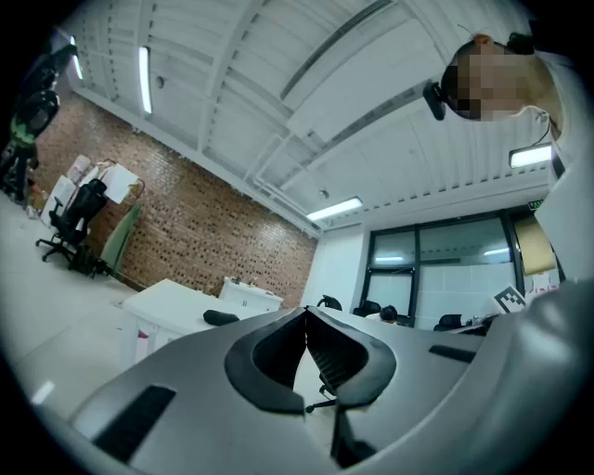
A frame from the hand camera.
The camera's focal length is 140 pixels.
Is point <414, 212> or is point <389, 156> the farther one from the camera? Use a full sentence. Of point <414, 212> and point <389, 156>, the camera is farther from point <414, 212>.
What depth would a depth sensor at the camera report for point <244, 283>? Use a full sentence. As far as I can tell, point <244, 283> is 2.39 m from the camera.
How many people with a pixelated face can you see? Just one.
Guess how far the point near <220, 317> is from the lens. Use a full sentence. From the viewpoint of this photo, the point near <220, 317> is 0.46 m away.
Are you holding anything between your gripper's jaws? No, nothing that I can see.
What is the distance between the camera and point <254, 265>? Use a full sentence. The z-distance from the camera to point <254, 265> is 2.56 m.
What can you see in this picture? A wide fisheye view from behind my gripper shows a bright room with a brick wall, a white table, office chairs, large windows or glass panels, and a person with a pixelated face at the upper right.
